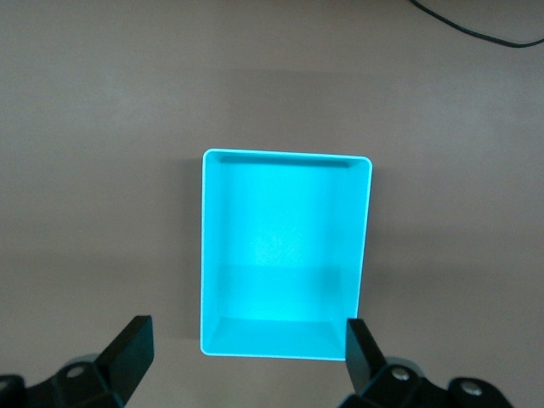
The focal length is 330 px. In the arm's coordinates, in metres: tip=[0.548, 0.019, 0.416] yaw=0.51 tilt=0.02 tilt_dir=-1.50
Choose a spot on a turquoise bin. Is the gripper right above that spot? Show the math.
Turquoise bin: pixel (284, 214)
Where the gripper would land: (267, 210)
Gap right in the image ≈ 0.027 m
Gap up in the image ≈ -0.006 m
Image right, in the arm's axes = (cos(yaw), sin(yaw)) = (cos(0.51), sin(0.51)) = (0.873, 0.488)
Image up, in the arm's axes = (-sin(yaw), cos(yaw)) = (-0.488, 0.873)
Move = gap right × image right + gap up × image up = 0.027 × (0.873, 0.488) + (-0.006) × (-0.488, 0.873) = (0.026, 0.008) m
Target = tip + move = (0.548, 0.019) + (0.026, 0.008) = (0.574, 0.027) m
Length of the move = √(0.026² + 0.008²) = 0.027 m
Lined up (within 0.02 m)? 0.027 ≥ 0.02, so no
